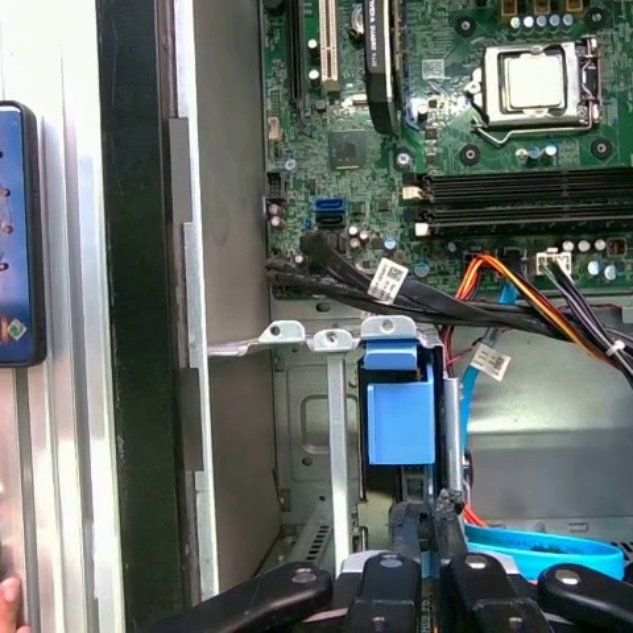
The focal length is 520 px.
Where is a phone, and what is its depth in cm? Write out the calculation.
Pixel: (4, 201)
Edges: (7, 102), (7, 365)
Size in the image = 365 - 102 = 263 px
Real size ~ 16.6 cm
Distance = focal length * real size / size in the image = 520 * 16.6 / 263 = 32.8 cm
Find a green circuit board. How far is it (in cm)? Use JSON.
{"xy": [327, 152], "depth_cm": 30.6}
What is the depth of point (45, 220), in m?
0.334
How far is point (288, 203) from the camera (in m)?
0.307
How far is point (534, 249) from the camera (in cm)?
29.5
